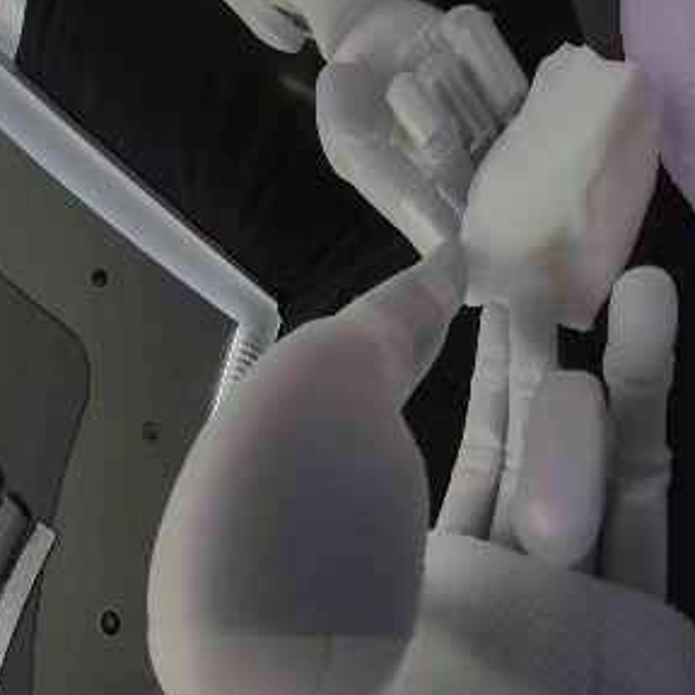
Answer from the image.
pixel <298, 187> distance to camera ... 116.4 centimetres
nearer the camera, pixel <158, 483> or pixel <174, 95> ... Pixel <174, 95>
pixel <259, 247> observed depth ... 145.2 centimetres
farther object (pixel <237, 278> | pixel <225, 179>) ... Pixel <237, 278>
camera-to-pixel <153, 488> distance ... 111.5 centimetres
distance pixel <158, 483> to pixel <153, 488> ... 2.5 centimetres
